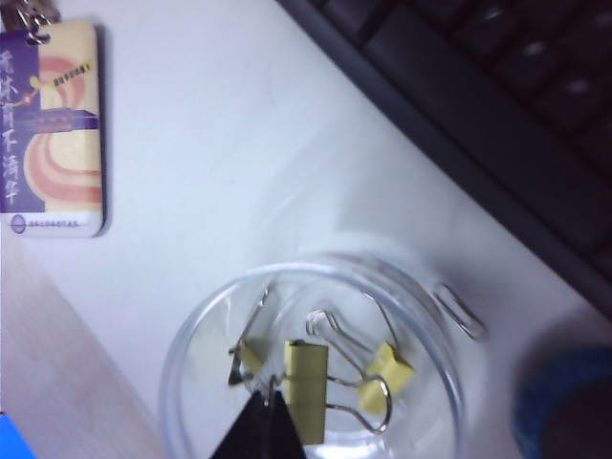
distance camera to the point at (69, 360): 311 mm
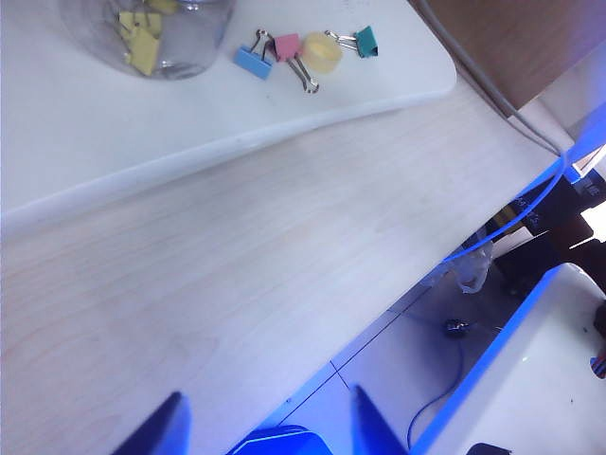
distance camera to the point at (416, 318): 1297 mm
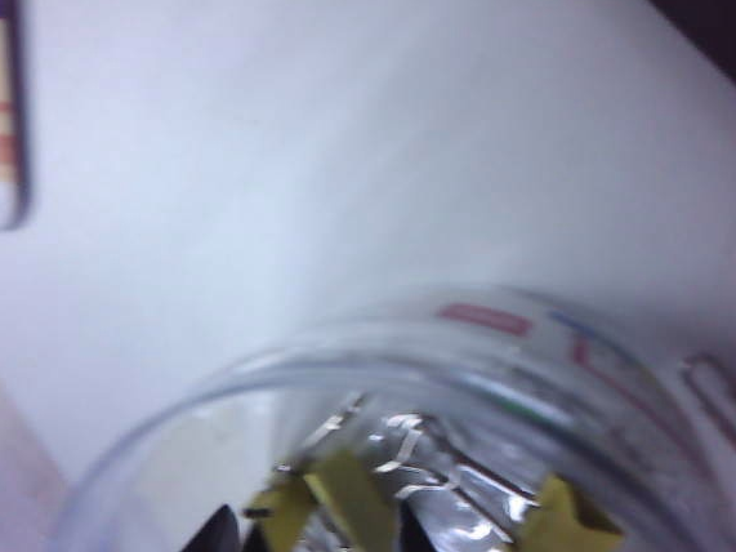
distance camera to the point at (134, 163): 150 mm
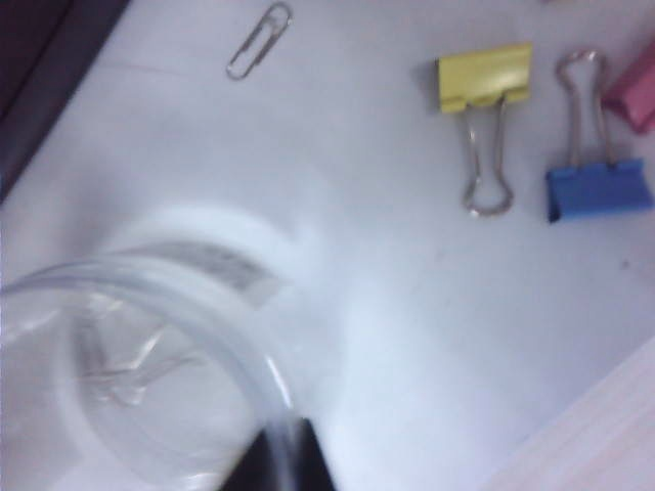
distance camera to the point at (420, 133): 146 mm
